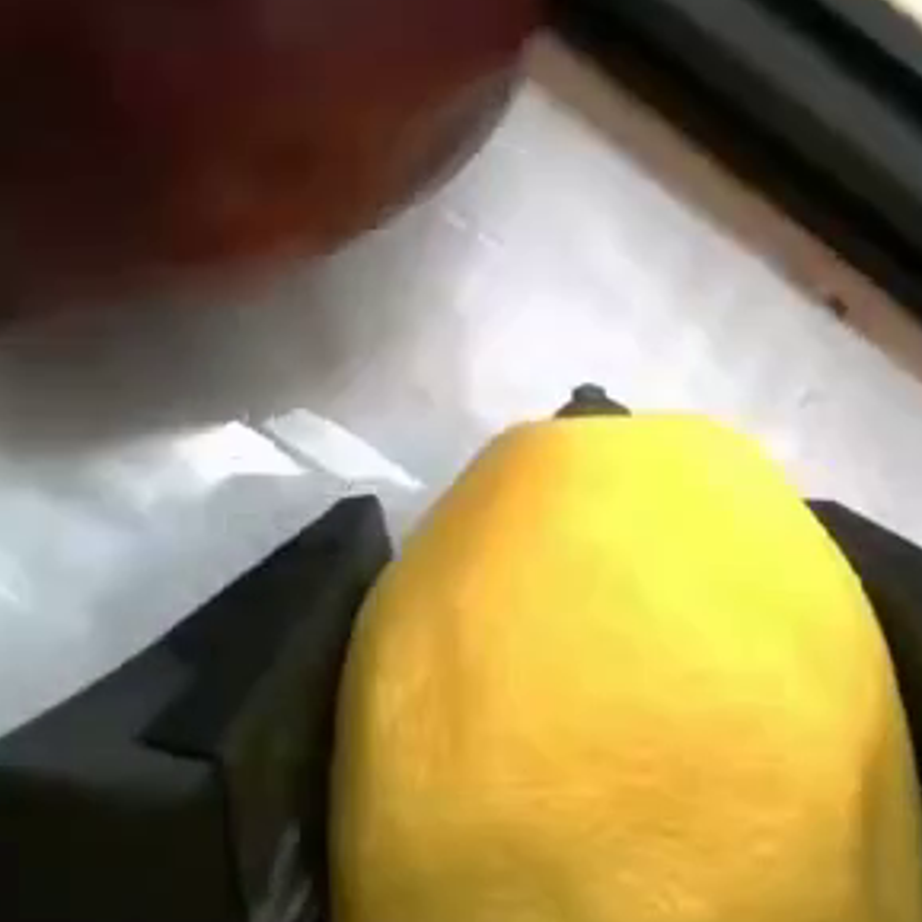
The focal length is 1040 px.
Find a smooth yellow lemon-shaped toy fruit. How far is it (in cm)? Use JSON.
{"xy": [623, 783], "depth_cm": 6.9}
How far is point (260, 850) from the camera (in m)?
0.069
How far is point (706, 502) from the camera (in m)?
0.082
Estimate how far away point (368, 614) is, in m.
0.086
